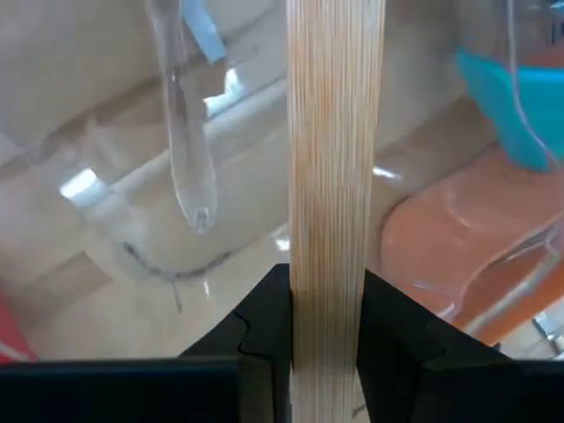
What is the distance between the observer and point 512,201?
0.647ft

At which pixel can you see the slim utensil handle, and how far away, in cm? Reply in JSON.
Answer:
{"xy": [334, 176], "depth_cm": 7.3}

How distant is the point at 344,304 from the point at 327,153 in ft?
0.107

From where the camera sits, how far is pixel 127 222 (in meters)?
0.182

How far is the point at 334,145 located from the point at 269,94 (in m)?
0.117

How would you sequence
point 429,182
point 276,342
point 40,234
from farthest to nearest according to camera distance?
point 429,182 > point 40,234 > point 276,342

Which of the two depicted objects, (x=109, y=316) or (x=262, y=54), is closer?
(x=262, y=54)

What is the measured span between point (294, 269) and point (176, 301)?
0.153 metres

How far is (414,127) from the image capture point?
0.221 m

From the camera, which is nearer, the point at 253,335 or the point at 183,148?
the point at 253,335

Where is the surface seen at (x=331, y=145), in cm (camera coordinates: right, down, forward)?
(0.9, -1.2, 7.1)

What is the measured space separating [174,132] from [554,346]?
522mm

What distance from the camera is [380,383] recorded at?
74 millimetres

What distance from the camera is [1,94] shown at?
140 millimetres

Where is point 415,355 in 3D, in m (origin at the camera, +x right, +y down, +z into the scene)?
(0.021, 0.023, 0.060)

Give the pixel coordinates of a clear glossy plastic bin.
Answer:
[182, 153]

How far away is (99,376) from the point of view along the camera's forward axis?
35 mm

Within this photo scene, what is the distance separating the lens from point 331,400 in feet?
0.290

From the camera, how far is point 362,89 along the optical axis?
0.068m
